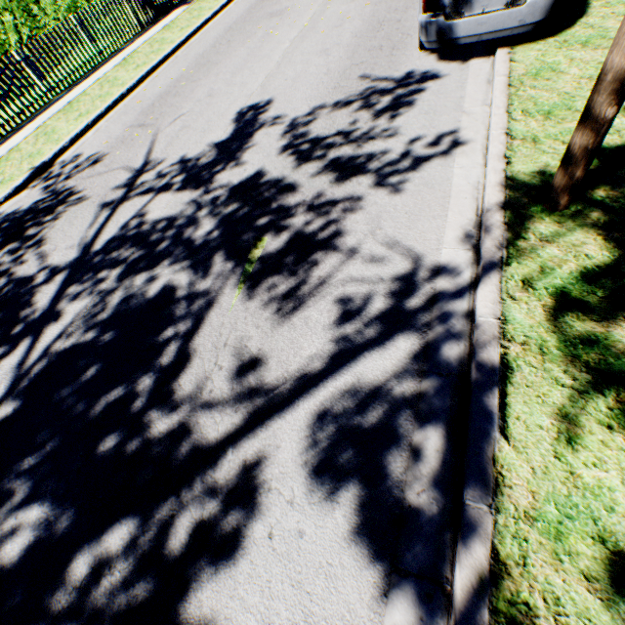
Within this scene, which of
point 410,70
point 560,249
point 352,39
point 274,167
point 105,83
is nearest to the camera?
point 560,249

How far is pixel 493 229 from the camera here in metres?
3.02

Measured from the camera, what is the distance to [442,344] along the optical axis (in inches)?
104

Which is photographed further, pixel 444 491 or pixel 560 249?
pixel 560 249

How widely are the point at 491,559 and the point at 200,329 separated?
2.99 meters

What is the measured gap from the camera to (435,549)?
6.41 feet

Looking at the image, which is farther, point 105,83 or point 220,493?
point 105,83

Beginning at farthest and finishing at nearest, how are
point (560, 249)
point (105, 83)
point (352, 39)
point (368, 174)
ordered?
point (105, 83), point (352, 39), point (368, 174), point (560, 249)

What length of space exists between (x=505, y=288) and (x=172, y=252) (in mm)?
3892

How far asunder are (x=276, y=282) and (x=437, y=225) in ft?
6.05

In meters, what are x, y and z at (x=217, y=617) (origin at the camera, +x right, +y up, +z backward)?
(-0.62, -1.97, -2.02)

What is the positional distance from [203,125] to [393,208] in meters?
4.68

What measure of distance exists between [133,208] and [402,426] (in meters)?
5.18

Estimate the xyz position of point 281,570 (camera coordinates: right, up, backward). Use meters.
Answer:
(-0.20, -1.71, -2.07)

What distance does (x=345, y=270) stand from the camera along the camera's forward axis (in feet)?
10.9

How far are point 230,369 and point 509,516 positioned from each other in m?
2.36

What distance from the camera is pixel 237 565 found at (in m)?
2.15

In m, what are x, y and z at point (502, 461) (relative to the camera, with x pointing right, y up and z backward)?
(1.22, -0.96, -2.01)

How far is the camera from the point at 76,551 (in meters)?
2.44

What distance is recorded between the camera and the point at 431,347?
2.66 metres

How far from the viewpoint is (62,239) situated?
16.7 feet

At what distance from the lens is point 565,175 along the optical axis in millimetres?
2670

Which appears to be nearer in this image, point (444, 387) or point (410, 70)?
point (444, 387)
